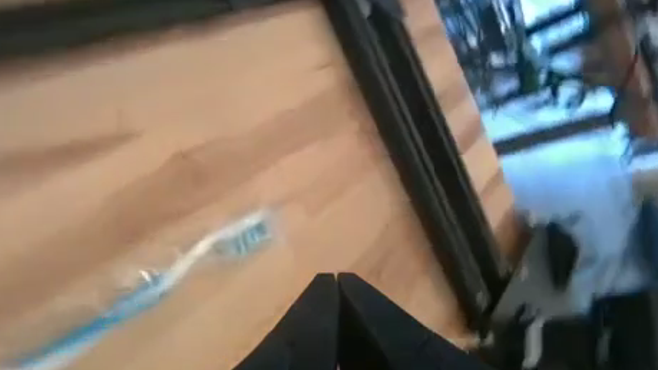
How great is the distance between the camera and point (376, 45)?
0.386 meters

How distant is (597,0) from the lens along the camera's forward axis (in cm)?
134.3

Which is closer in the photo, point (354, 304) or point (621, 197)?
point (354, 304)

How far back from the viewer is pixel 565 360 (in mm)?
381

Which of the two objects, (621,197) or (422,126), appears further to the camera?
(621,197)

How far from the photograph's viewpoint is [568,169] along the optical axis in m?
3.438

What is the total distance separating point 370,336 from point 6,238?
0.171m

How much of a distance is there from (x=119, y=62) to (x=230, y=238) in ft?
0.354

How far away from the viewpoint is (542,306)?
455mm

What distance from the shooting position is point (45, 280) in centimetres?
18.4

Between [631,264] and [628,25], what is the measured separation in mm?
1781

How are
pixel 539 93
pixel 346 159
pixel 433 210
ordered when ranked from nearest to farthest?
pixel 346 159 < pixel 433 210 < pixel 539 93

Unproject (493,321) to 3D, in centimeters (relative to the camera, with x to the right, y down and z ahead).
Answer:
(14.0, 11.7, 39.7)

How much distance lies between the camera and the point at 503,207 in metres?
0.519

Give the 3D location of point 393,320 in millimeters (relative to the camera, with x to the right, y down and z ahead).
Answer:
(11, 23, 78)

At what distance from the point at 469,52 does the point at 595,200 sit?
1.771 m

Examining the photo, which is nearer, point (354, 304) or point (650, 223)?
point (354, 304)

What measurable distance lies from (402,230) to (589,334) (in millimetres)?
174

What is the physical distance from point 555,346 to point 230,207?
30.4 cm

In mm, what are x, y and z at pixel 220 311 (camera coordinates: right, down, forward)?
(-58, 67, 240)

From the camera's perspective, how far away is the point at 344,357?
0.281ft

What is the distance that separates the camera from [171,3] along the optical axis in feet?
0.837

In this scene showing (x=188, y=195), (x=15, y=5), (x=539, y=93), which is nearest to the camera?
(x=15, y=5)
